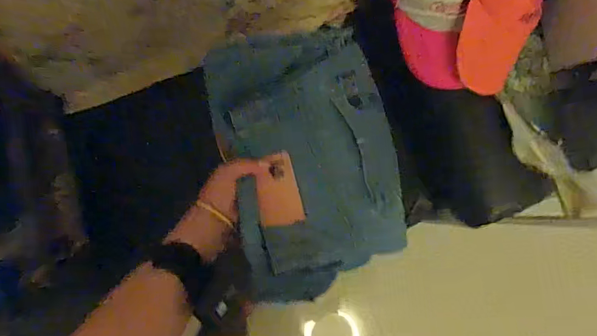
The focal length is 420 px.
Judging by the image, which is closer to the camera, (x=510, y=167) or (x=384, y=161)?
(x=384, y=161)

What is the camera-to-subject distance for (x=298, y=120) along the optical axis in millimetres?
500

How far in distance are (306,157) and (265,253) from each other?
121 mm

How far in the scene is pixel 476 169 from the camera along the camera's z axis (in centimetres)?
81.3

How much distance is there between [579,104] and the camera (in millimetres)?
610

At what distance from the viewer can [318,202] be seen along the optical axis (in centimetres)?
50.2

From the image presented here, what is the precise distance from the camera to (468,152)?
2.670 feet

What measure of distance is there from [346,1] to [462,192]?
0.43 m

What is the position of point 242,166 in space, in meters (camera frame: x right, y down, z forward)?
(-0.065, -0.002, 0.490)

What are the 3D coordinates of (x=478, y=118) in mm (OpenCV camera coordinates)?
(337, -92, 791)

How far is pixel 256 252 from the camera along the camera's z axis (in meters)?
0.48

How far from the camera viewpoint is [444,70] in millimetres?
623

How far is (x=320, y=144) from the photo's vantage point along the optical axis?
503mm

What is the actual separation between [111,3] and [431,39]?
1.578 feet

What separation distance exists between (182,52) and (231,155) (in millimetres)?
334

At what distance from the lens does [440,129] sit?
2.731ft

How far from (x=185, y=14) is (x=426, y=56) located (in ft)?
1.27

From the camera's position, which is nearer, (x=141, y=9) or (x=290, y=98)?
(x=290, y=98)

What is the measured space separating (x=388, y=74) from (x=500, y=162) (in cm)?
26.7

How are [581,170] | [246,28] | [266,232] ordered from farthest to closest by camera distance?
[246,28] → [581,170] → [266,232]

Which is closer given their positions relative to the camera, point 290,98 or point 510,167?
point 290,98

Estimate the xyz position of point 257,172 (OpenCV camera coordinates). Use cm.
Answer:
(-4.9, 0.5, 49.5)

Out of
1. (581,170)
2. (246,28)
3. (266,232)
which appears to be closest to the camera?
(266,232)
